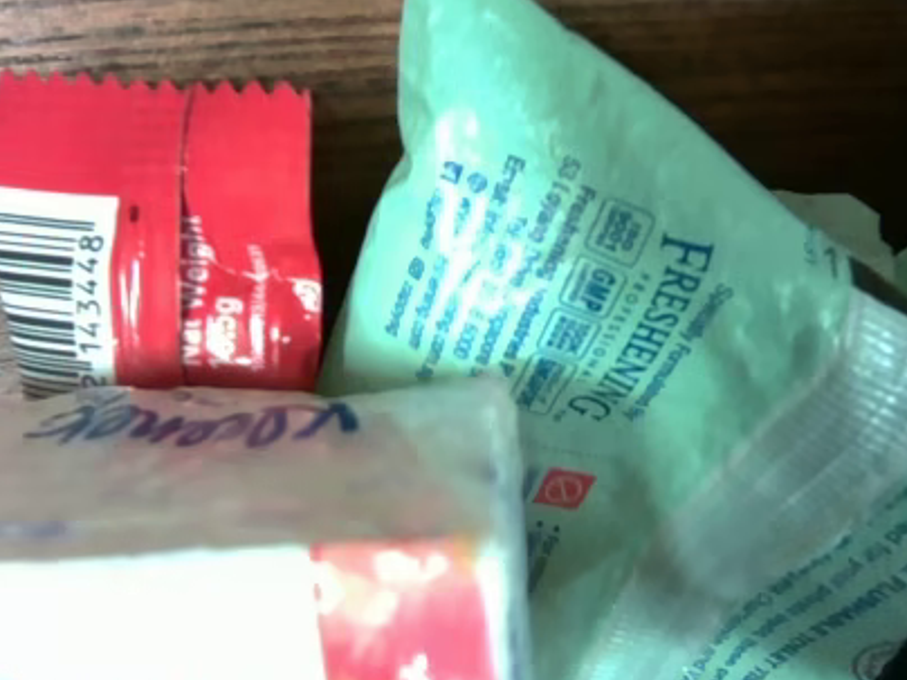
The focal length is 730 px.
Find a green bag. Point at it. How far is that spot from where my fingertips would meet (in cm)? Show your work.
Where the fingertips would meet: at (484, 609), depth ≈ 9.5 cm
Green bag: at (791, 472), depth ≈ 6.7 cm
Forward = object depth - fingertip depth = 6.7 - 9.5 = -2.8 cm
Right of the fingertips ≈ 2.9 cm
Down from the fingertips ≈ -2.3 cm
Distance = √(forward² + right² + down²) = √((-2.8)² + 2.9² + (-2.3)²) = 4.6 cm
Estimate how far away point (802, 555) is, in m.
0.070
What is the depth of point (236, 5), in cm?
7.8
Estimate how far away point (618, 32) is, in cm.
8.5
